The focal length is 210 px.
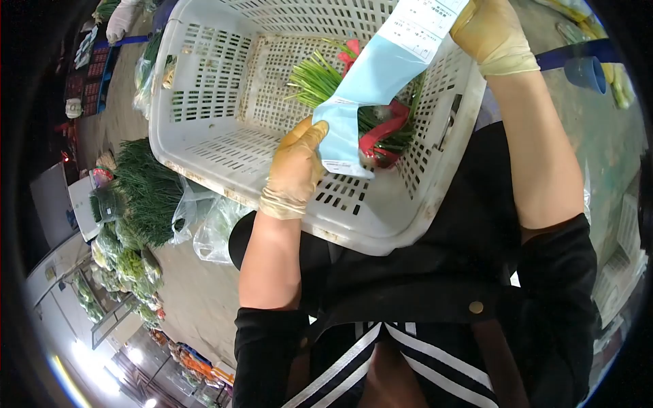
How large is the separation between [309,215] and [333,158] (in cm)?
13.4

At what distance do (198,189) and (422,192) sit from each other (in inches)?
22.44

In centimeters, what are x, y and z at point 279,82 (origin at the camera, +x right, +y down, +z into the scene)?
(-18.9, -39.6, 60.2)

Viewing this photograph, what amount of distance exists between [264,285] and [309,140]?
0.201 metres

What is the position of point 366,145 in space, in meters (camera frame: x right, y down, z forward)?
(0.088, -0.160, 0.577)

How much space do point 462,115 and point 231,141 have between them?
0.598 meters

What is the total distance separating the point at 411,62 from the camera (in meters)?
0.160

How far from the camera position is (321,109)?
248 mm

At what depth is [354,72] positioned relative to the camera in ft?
0.565

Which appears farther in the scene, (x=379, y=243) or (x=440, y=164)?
(x=379, y=243)

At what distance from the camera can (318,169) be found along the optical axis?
286 millimetres

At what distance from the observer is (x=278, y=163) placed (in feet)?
0.755

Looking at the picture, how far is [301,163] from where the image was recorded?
0.748 feet

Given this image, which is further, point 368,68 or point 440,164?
point 440,164

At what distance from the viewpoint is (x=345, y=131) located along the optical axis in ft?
0.827

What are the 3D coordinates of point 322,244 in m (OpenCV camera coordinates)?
(-0.023, 0.075, 0.356)

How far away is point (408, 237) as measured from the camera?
0.312m

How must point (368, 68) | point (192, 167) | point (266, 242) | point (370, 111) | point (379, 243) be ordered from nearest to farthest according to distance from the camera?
point (368, 68), point (266, 242), point (379, 243), point (192, 167), point (370, 111)

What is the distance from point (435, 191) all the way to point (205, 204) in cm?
67.7

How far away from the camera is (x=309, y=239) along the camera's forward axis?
0.357 meters

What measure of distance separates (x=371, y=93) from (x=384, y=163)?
43.1 cm

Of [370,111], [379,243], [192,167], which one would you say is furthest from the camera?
[370,111]
